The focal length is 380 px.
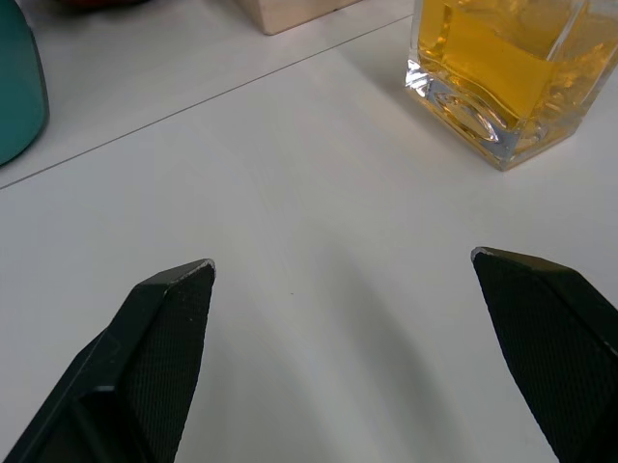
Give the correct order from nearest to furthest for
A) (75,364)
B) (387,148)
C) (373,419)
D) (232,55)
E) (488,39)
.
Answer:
1. (75,364)
2. (373,419)
3. (488,39)
4. (387,148)
5. (232,55)

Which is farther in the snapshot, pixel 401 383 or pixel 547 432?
pixel 401 383

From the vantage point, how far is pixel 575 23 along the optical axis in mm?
144

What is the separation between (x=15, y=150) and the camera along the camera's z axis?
236 millimetres

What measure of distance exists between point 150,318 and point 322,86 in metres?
0.224

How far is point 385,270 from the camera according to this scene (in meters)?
0.170

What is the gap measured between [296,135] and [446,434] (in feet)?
0.562

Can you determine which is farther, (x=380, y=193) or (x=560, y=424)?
(x=380, y=193)

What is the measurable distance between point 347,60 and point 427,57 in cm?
7.5

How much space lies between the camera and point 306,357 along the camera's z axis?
15.1cm

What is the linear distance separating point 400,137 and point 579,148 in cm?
9.5

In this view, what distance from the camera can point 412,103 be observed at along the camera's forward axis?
23.5cm

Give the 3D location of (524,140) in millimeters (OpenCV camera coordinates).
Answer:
(108, -45, 187)

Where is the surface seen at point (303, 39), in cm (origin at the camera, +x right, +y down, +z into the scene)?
(-0.4, -14.7, 29.0)

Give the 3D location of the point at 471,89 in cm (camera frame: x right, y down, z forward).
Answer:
(8.4, -7.3, 19.4)

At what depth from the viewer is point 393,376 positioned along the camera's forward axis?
0.143m

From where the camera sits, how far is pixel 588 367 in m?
0.061

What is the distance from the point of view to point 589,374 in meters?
0.061

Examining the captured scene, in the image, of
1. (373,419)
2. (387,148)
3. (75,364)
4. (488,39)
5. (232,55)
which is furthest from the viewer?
(232,55)

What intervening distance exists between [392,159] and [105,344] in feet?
0.587

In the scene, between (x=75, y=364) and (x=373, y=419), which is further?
(x=373, y=419)

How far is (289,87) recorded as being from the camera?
0.259 meters

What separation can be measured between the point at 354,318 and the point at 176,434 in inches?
3.87
